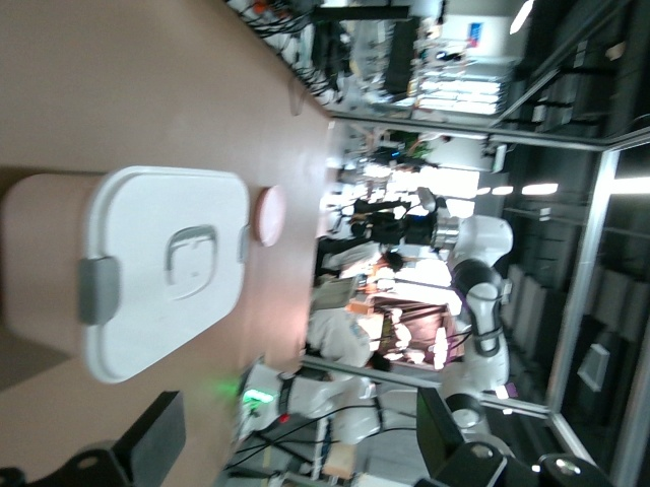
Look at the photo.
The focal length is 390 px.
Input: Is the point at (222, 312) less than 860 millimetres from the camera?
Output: Yes.
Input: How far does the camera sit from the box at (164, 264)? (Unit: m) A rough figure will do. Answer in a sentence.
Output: Along the camera's viewing axis, the box at (164, 264) is 0.46 metres out.
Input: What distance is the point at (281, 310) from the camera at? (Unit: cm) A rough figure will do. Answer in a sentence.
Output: Along the camera's viewing axis, the point at (281, 310) is 148 centimetres out.
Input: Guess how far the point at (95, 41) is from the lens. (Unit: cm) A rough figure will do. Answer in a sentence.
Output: The depth of the point at (95, 41) is 50 centimetres.
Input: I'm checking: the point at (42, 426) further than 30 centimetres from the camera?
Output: Yes.
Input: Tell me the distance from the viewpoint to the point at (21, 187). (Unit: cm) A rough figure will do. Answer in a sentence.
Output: The range from the camera to the point at (21, 187) is 42 centimetres.
